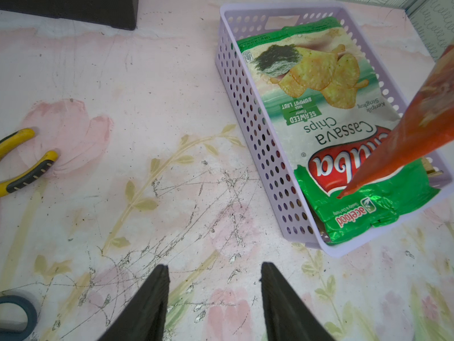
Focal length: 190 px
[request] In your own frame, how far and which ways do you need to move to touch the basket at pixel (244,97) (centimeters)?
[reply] right: 4.2, up: 4.6 and forward: 22.9
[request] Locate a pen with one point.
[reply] Not in this picture.
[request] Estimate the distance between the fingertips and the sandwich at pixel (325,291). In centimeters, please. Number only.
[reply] Not found.
